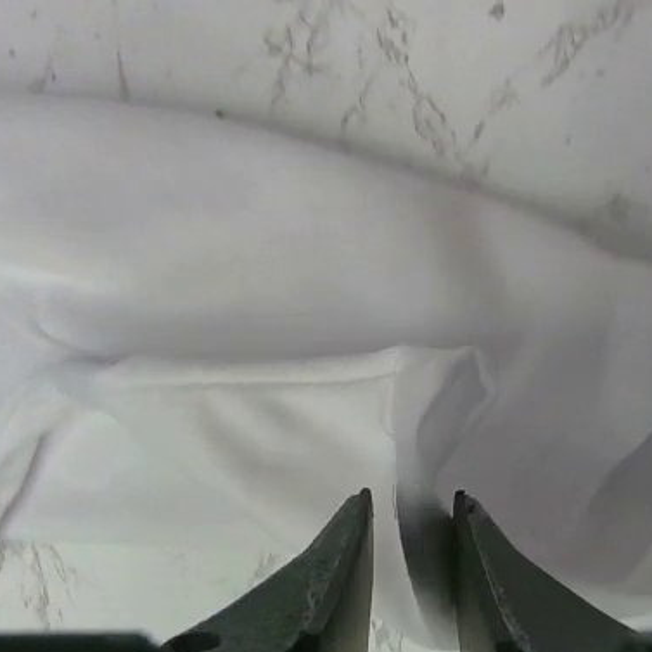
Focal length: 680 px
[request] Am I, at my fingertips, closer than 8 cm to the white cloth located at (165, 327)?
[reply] No
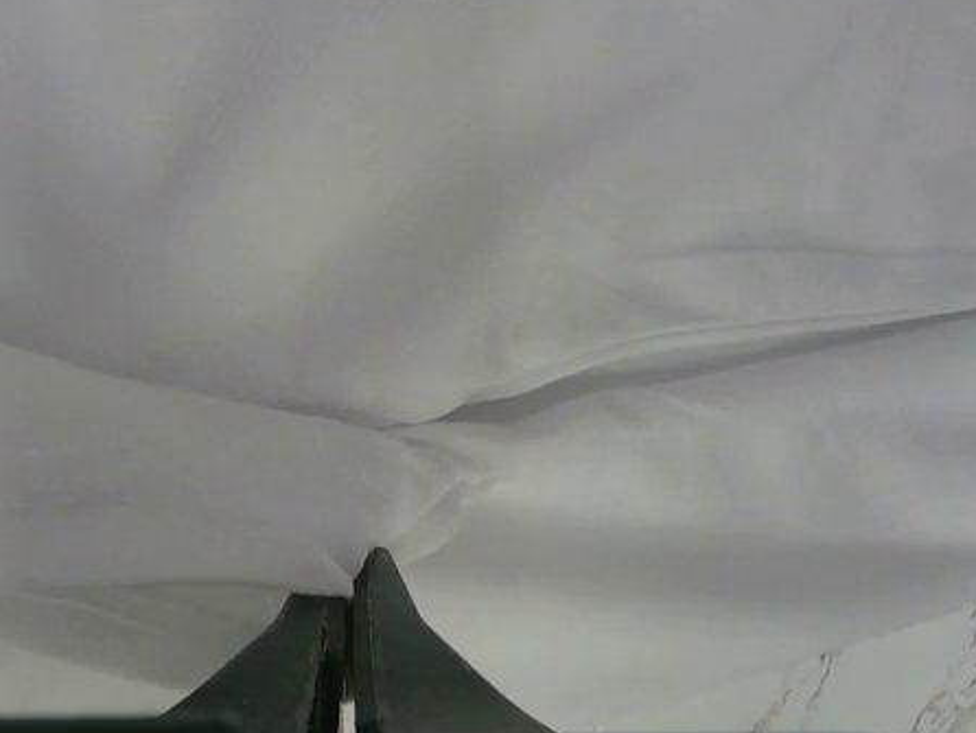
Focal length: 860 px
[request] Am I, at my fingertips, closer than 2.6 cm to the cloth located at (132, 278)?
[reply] No
